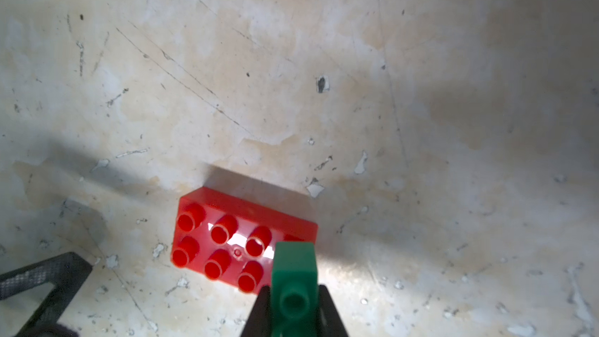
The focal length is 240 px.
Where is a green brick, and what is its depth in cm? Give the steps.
Position in the image: (293, 270)
Opposite edges: (270, 303), (317, 303)
Size in pixels = 317 - 270 = 47 px
Actual size ≈ 1.5 cm
Distance = focal length × actual size / size in pixels = 240 × 1.5 / 47 = 7.7 cm
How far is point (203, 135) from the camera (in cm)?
12.0
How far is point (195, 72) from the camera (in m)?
0.12
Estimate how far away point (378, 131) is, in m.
0.11
